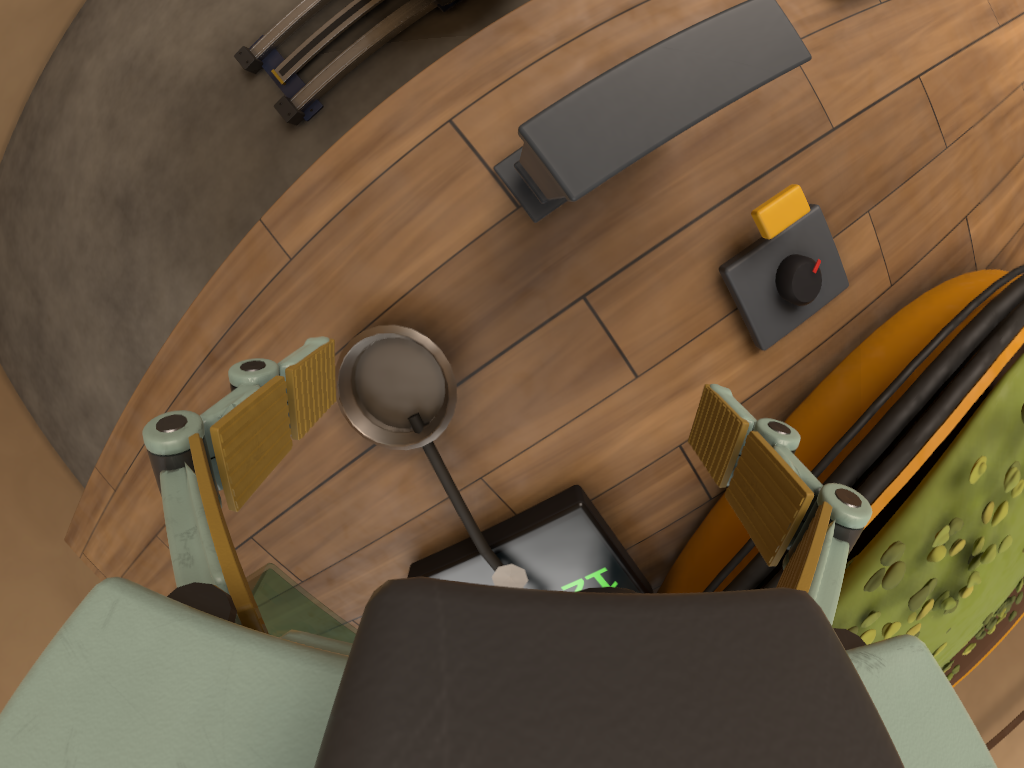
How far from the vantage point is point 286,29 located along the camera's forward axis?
0.786 meters

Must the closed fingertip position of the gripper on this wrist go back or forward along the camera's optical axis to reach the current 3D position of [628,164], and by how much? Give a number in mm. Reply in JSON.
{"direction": "back", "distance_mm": 56}

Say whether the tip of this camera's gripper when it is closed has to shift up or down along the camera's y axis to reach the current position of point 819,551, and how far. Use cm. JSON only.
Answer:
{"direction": "down", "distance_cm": 4.0}

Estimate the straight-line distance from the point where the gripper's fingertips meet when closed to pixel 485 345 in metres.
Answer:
0.176

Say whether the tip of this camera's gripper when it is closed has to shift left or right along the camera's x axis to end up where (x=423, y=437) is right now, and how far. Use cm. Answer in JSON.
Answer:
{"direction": "left", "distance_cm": 7.9}

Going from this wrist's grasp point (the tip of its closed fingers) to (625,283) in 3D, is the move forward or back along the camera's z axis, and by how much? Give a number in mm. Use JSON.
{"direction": "forward", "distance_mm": 150}

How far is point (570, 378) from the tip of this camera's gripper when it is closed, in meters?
0.189

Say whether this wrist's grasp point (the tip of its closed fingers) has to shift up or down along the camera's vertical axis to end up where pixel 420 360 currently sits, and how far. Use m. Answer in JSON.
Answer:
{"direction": "up", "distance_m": 0.024}

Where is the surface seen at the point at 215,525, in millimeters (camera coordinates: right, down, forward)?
(-64, 30, 78)

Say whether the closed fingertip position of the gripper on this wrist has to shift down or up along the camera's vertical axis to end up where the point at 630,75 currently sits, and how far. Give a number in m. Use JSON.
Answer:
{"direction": "up", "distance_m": 0.119}

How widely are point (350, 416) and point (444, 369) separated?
100mm

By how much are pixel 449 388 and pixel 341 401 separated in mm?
98

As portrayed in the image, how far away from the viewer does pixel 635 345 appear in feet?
1.234

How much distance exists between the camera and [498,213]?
333mm

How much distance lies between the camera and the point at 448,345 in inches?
14.77

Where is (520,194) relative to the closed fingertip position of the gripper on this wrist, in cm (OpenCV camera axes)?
(0.3, -15.0, 11.6)

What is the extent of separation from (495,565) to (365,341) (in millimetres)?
244

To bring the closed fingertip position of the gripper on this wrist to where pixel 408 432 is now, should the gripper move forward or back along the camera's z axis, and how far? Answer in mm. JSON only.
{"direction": "forward", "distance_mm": 178}

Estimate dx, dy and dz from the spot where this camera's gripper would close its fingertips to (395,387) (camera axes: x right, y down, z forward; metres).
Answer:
(-0.105, 0.000, 0.175)

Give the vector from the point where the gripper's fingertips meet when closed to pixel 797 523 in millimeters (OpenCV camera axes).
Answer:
(91, 42, -85)
